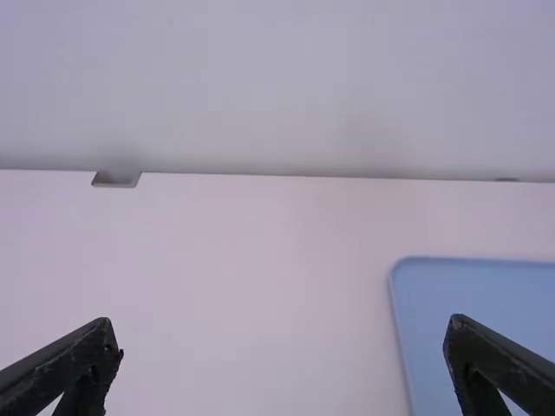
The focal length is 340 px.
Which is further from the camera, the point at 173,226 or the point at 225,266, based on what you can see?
the point at 173,226

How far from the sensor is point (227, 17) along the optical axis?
0.358 metres

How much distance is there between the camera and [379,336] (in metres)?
0.341

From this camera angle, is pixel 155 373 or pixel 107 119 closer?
pixel 155 373

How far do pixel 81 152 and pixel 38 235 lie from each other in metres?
0.142

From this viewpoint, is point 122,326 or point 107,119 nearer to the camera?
point 122,326

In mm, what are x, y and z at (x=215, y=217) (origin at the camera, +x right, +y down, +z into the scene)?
(-81, 8, 438)

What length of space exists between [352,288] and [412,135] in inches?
9.10

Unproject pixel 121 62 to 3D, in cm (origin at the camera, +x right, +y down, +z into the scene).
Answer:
(-18.4, -17.5, 39.6)

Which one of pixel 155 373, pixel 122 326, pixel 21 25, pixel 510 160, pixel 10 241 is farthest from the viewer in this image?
pixel 510 160

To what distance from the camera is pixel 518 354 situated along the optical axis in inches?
2.70

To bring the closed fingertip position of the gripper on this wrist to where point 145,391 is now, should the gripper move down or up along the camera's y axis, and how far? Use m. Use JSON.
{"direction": "down", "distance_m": 0.128}

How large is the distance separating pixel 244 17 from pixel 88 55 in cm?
18.8

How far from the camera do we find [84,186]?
47.0cm

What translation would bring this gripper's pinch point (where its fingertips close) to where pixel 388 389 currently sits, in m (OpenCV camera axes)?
(0.100, 0.128, 0.215)

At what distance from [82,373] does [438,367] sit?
1.085ft

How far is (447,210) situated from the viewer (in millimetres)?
452

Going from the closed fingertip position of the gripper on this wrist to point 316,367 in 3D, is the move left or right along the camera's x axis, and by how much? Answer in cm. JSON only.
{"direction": "right", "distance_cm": 3.5}

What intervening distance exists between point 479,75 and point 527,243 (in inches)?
8.42

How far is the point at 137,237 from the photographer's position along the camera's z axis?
41.5 centimetres

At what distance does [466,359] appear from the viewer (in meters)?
0.084

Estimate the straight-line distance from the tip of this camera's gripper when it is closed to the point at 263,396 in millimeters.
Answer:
248

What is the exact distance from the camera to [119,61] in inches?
15.59

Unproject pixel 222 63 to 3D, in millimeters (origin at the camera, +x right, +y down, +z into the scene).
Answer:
(-66, -173, 395)

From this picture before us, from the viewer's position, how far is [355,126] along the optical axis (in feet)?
1.492

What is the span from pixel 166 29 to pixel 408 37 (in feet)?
0.868

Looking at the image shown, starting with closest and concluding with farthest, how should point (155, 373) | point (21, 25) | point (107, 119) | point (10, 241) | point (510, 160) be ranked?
1. point (155, 373)
2. point (21, 25)
3. point (10, 241)
4. point (107, 119)
5. point (510, 160)
